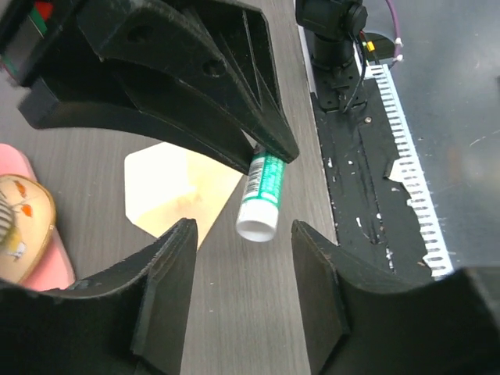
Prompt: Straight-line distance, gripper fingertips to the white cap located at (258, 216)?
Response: 1.1 cm

